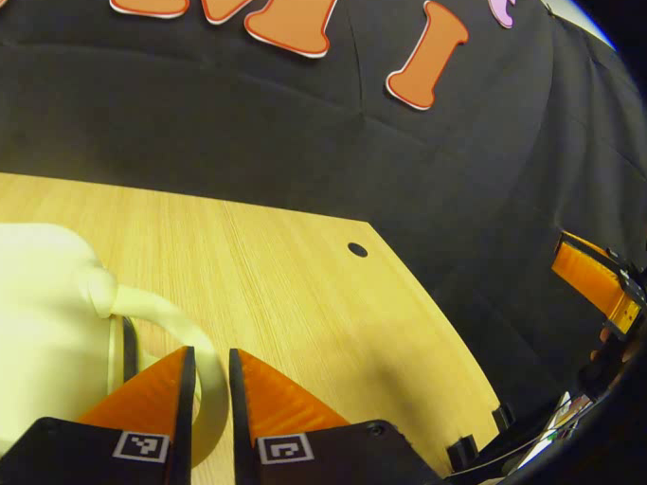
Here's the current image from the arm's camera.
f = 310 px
From where this photo was taken, how far away is the wooden table at (x=273, y=277)? Spell it out. Fifty-four centimetres.
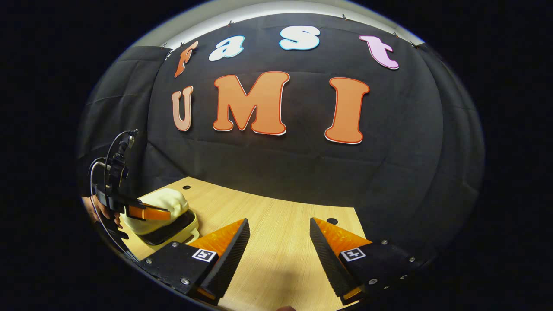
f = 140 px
From where this photo was taken, how far away is the spot at pixel (x=340, y=249)? Spell it out. Eight centimetres.
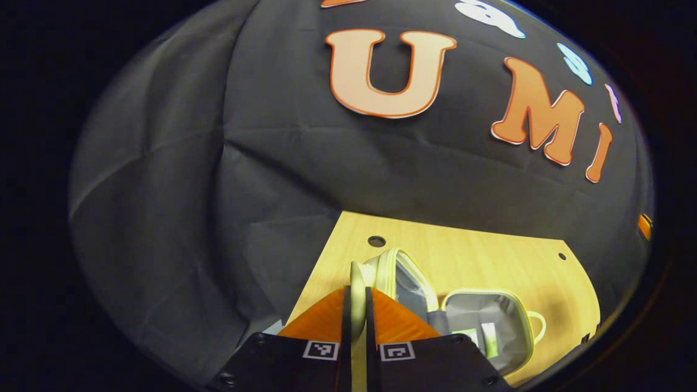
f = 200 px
From where this photo was taken, how far away is the spot at pixel (x=469, y=87)? Spell it out. Thirty-six centimetres.
